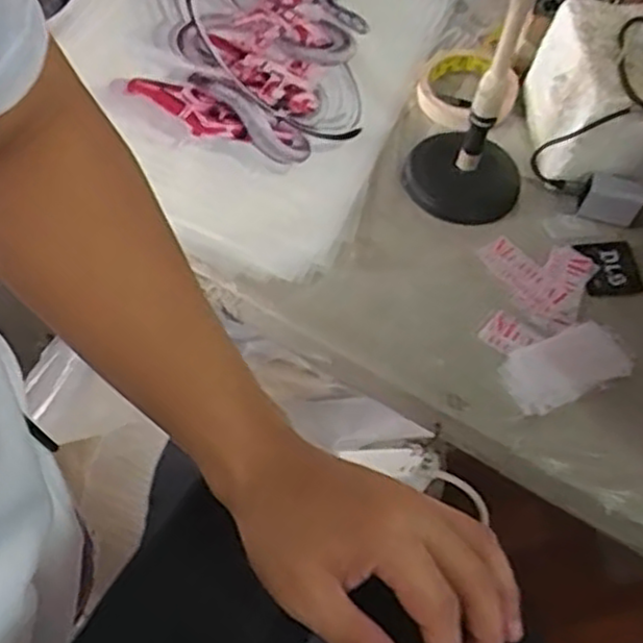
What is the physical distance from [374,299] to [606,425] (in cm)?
20.8

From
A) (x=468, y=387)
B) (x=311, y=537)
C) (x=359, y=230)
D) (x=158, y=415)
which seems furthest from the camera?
(x=359, y=230)

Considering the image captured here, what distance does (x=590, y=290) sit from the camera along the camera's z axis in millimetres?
691

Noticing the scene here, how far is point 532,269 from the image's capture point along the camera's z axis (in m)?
0.699

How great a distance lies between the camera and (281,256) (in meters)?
0.673

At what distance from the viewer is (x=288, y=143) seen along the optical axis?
0.747 m

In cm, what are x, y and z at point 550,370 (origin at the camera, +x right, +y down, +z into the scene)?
(18.3, 4.0, 63.2)

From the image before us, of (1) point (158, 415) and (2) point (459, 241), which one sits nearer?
(1) point (158, 415)

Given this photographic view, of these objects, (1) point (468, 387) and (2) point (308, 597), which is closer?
(2) point (308, 597)

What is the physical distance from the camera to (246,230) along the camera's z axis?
2.239 feet

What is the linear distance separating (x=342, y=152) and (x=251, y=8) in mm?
244

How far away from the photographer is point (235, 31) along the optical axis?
2.741 feet

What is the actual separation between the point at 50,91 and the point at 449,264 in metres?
0.424

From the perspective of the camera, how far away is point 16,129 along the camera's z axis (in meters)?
0.342

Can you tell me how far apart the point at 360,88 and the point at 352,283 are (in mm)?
253

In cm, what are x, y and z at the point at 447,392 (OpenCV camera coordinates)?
(9.8, 5.6, 60.8)

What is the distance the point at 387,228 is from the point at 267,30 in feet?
0.982

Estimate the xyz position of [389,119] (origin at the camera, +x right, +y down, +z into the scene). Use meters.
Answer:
(0.067, -0.205, 0.791)

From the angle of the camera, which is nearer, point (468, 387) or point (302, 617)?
point (302, 617)

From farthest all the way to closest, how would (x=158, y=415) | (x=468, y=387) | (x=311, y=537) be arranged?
(x=468, y=387) > (x=158, y=415) > (x=311, y=537)

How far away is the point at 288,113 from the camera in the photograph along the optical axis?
0.773 metres

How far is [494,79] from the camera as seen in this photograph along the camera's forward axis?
2.128ft

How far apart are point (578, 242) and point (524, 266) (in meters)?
0.057
